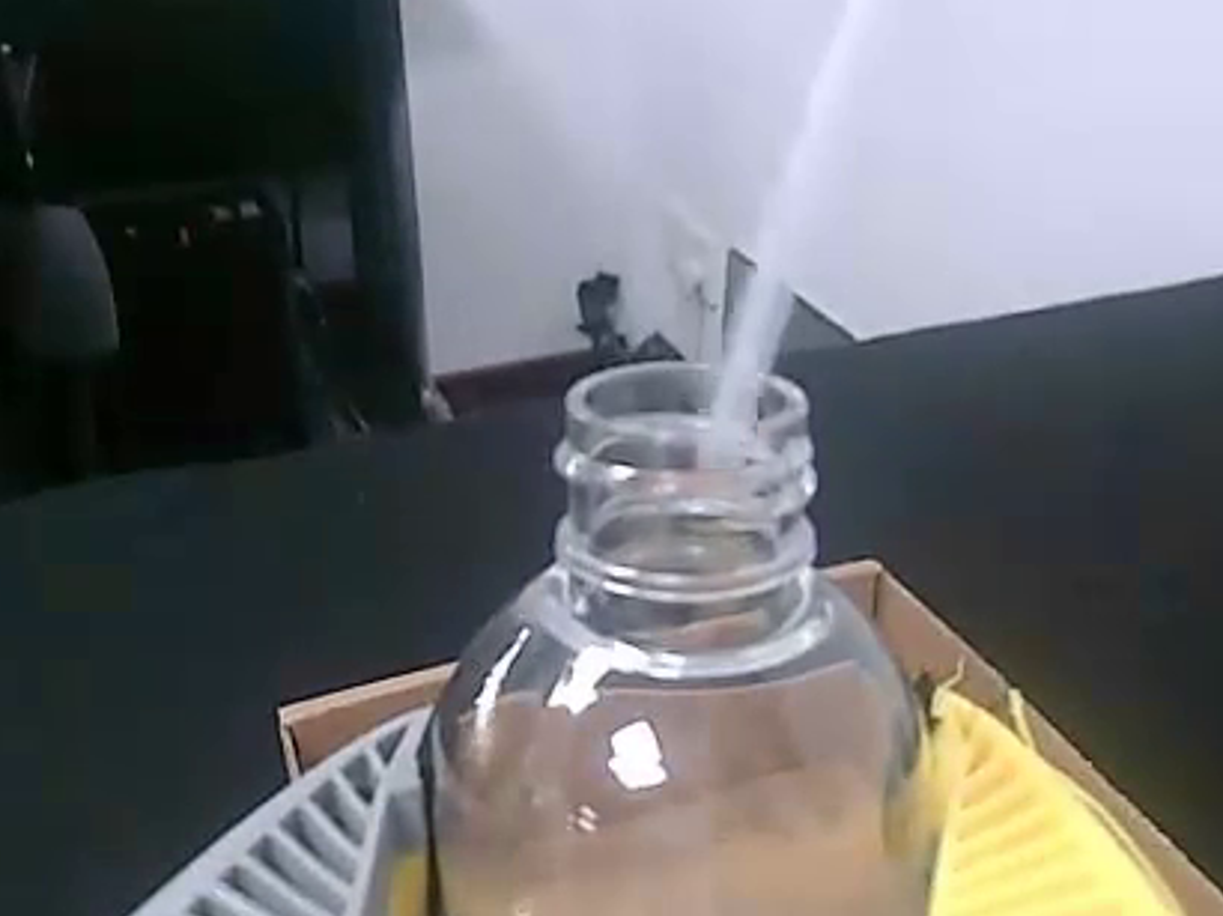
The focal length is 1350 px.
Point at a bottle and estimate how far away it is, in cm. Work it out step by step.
Position in the image: (672, 753)
Edges: (435, 819), (899, 788)
Size in the image = √((899 - 435)² + (819 - 788)²) = 465 px
Real size ≈ 3.8 cm
Distance = focal length · real size / size in the image = 1350 · 3.8 / 465 = 11.0 cm
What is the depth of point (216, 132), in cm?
169.1
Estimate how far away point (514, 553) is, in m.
0.477
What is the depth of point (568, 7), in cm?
165.6
